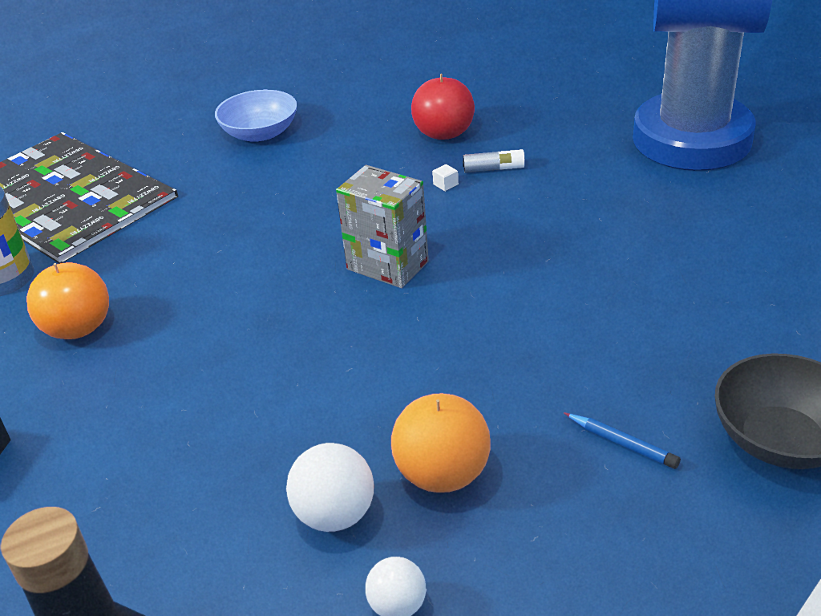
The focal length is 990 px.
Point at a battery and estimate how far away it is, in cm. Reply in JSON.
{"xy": [493, 160], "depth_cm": 114.3}
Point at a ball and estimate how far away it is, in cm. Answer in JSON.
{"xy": [395, 587], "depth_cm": 67.7}
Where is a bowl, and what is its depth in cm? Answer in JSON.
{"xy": [774, 408], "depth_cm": 82.9}
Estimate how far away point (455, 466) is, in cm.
74.7
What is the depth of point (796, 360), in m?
0.82
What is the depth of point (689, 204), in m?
1.08
